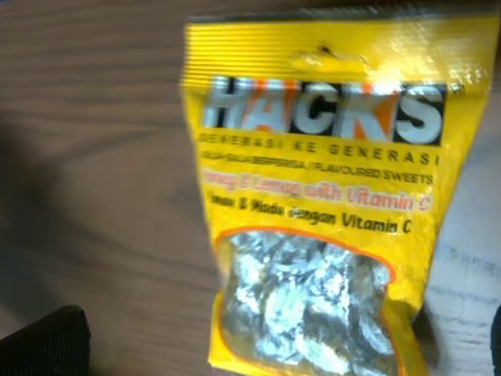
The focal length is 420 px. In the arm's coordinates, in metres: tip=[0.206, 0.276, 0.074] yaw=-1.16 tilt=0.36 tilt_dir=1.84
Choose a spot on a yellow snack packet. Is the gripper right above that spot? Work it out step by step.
Yellow snack packet: pixel (334, 95)
Spot straight below the gripper: (340, 231)
Gap right in the picture ≈ -0.009 m
Gap up in the picture ≈ 0.043 m
Picture right, in the arm's axes = (cos(yaw), sin(yaw)) = (cos(-1.16), sin(-1.16)) = (0.399, -0.917)
Picture up, in the arm's axes = (-sin(yaw), cos(yaw)) = (0.917, 0.399)
Move = gap right × picture right + gap up × picture up = -0.009 × (0.399, -0.917) + 0.043 × (0.917, 0.399) = (0.036, 0.025) m
Goal = tip + move = (0.206, 0.276) + (0.036, 0.025) = (0.242, 0.301) m
Distance to move = √(0.036² + 0.025²) = 0.044 m
Lined up (within 0.02 m)? 0.044 ≥ 0.02, so no
